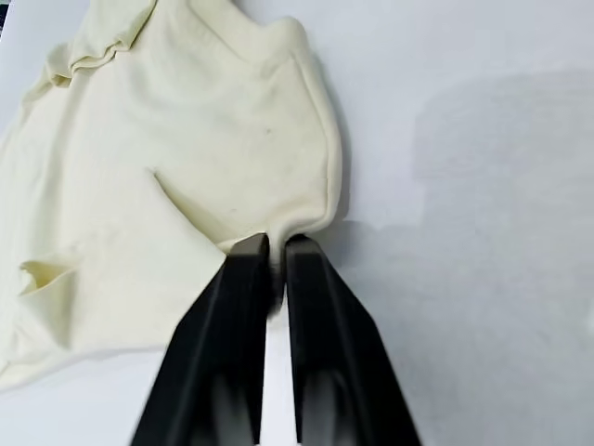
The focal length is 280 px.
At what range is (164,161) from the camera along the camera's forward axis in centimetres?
15.5

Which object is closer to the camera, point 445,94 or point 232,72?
point 445,94

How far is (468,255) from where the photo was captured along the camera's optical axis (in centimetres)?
9.3

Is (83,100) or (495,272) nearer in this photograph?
(495,272)

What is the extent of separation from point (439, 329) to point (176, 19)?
21.6cm

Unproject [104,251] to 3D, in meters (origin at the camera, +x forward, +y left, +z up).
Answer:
(0.181, 0.124, -0.010)

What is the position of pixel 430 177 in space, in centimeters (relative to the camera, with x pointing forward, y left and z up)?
(10.0, -4.7, 2.1)

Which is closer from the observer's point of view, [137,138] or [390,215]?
[390,215]

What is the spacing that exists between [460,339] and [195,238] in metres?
0.116

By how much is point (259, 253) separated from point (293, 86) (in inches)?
2.99

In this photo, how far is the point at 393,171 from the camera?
105 mm

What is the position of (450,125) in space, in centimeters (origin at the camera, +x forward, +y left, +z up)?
(9.9, -5.4, 3.9)

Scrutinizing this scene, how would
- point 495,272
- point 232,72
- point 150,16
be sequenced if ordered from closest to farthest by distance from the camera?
1. point 495,272
2. point 232,72
3. point 150,16

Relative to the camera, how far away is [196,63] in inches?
6.21

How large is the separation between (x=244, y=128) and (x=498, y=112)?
0.319 ft

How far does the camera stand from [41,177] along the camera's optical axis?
240mm

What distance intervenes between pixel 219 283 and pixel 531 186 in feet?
0.319

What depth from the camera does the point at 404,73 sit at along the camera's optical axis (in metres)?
0.109

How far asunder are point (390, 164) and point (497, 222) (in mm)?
40

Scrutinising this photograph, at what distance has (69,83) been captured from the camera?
0.243 m

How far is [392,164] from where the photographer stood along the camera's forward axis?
0.105 meters

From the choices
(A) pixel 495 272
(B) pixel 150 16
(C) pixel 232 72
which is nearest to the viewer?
(A) pixel 495 272

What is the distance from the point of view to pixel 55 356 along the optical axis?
196mm
